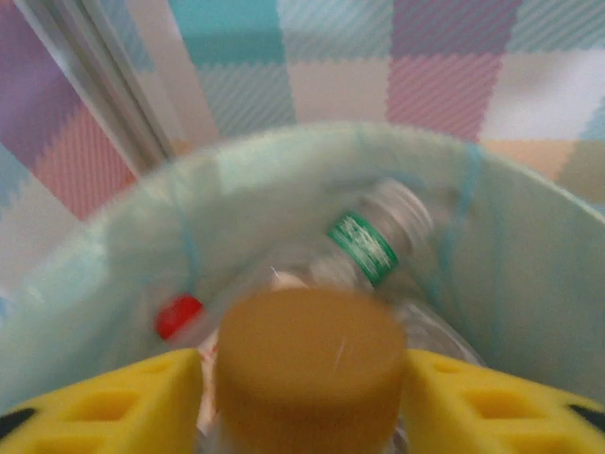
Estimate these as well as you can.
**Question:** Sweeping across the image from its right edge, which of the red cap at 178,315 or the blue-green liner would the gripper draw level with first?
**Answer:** the blue-green liner

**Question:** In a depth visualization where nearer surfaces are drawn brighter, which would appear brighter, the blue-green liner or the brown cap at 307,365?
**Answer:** the brown cap

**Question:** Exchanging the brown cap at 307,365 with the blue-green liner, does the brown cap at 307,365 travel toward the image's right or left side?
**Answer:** right

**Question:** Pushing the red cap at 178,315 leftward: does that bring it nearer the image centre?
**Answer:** no

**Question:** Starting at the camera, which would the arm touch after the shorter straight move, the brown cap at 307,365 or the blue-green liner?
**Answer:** the brown cap

